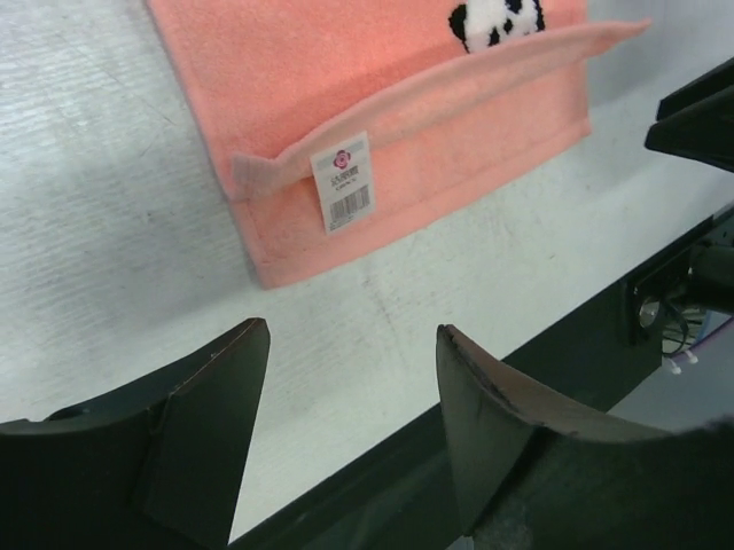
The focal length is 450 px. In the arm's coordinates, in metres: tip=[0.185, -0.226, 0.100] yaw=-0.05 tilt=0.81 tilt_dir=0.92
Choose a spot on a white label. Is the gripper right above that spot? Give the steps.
White label: at (342, 183)
Where the gripper would land: (266, 277)
Gap right in the image ≈ 0.039 m
Gap up in the image ≈ 0.045 m
Image right, in the arm's axes = (cos(yaw), sin(yaw)) = (cos(-0.05), sin(-0.05)) = (0.999, -0.050)
Image up, in the arm's axes = (-sin(yaw), cos(yaw)) = (0.050, 0.999)
Move = gap right × image right + gap up × image up = 0.039 × (0.999, -0.050) + 0.045 × (0.050, 0.999) = (0.041, 0.043) m
Target = tip + move = (0.185, -0.226) + (0.041, 0.043) = (0.226, -0.183) m
Length of the move = √(0.041² + 0.043²) = 0.059 m
Lined up (within 0.02 m)? 0.059 ≥ 0.02, so no
